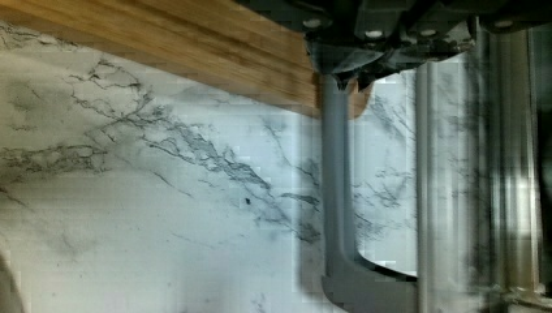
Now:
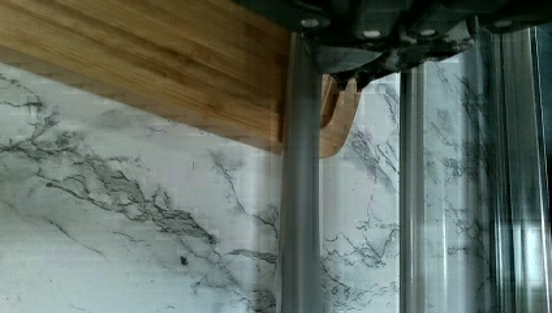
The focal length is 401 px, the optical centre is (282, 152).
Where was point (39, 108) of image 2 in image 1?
[139, 88]
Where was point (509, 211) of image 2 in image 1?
[502, 160]
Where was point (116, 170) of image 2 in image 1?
[196, 133]
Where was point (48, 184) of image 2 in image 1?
[151, 145]
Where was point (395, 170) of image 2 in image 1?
[407, 127]
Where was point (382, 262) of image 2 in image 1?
[396, 203]
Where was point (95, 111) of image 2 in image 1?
[178, 88]
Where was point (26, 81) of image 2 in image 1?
[128, 67]
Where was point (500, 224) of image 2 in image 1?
[495, 171]
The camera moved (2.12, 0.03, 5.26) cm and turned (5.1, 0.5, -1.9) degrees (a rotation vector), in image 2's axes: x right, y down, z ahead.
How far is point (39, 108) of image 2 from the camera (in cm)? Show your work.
Match in image 1: (139, 88)
Lens distortion: small
Corrected for the turn = (139, 88) rotated by (-5.1, -0.5, 1.9) degrees = (138, 119)
Shift in x = 138 - 39 = 99 px
Pixels from centre = 138 - 282 = -144 px
Depth = (focal length * move right - pixels from centre * move ahead) / shift = (401 * 2.12 - (-144) * 5.26) / 99 = (850.12 - (-757.44)) / 99 = 1607.56 / 99 = 16.2 cm
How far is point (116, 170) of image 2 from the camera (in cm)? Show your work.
Match in image 1: (196, 133)
Lens distortion: small
Corrected for the turn = (196, 133) rotated by (-5.1, -0.5, 1.9) degrees = (192, 166)
Shift in x = 192 - 116 = 76 px
Pixels from centre = 192 - 282 = -90 px
Depth = (focal length * move right - pixels from centre * move ahead) / shift = (401 * 2.12 - (-90) * 5.26) / 76 = (850.12 - (-473.4)) / 76 = 1323.52 / 76 = 17.4 cm
